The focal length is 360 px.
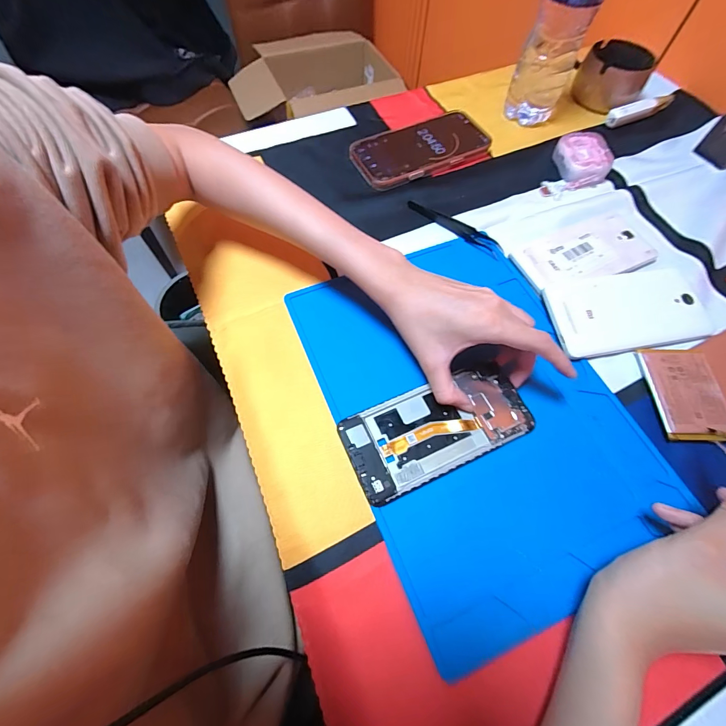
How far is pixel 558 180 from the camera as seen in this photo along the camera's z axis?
0.434m

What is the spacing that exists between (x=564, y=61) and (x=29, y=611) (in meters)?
0.669

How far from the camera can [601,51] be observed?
0.486m

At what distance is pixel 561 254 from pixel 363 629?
377 mm

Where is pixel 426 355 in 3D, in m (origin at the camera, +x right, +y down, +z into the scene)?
(0.049, -0.005, 0.281)

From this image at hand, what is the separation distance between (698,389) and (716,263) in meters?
0.174

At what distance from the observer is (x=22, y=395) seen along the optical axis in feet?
0.658

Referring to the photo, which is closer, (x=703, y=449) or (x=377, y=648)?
(x=377, y=648)

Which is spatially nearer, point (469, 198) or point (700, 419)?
point (700, 419)

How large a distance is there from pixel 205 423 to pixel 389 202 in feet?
1.043

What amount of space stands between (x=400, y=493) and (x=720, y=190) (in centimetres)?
52.5

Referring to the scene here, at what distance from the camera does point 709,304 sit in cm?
35.2

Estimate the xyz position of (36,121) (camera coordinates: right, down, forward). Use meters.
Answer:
(-0.185, -0.136, 0.204)

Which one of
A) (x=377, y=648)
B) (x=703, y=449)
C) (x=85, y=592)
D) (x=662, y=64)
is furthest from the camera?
(x=662, y=64)

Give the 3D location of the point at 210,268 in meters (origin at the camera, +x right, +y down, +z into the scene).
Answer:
(-0.153, -0.094, 0.359)

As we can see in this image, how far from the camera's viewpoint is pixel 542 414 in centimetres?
30.4

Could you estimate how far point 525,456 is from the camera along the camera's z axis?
0.291 metres

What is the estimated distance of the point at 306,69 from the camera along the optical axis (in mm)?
955

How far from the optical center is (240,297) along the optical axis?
0.350 m

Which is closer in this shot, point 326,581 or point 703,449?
point 326,581

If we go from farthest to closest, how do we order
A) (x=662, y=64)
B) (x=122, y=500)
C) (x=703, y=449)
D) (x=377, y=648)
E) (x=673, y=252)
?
(x=662, y=64) > (x=673, y=252) > (x=703, y=449) > (x=122, y=500) > (x=377, y=648)

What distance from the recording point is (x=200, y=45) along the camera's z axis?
1034mm

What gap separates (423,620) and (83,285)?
30.8 cm
